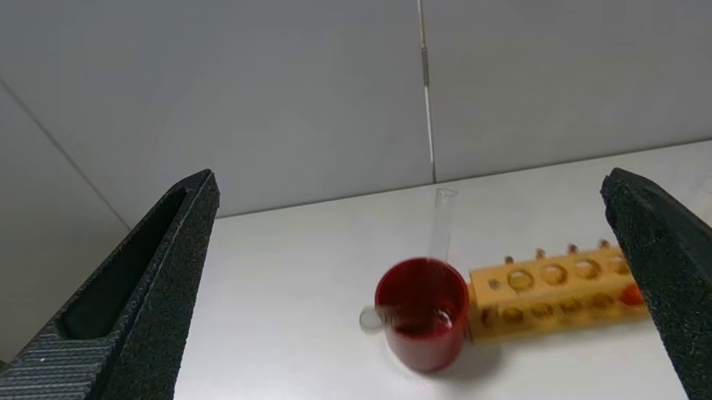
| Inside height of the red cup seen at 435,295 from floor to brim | 7.9 cm |
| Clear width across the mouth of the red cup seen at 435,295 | 7.3 cm |
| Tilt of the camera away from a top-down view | 41° |
